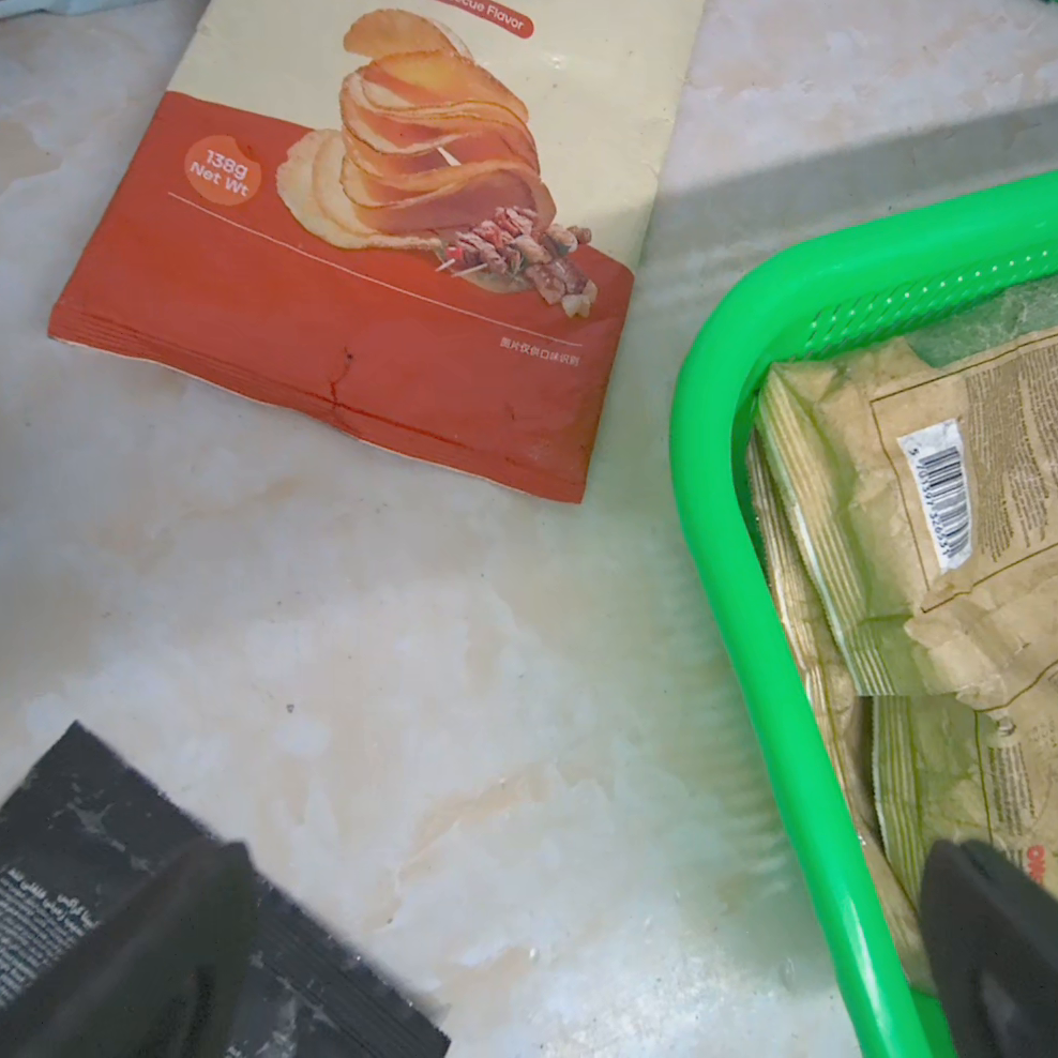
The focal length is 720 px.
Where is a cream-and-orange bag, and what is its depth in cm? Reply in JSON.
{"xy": [365, 243], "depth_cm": 27.2}
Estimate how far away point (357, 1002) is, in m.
0.228
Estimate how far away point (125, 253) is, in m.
0.251
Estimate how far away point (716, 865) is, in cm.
25.7
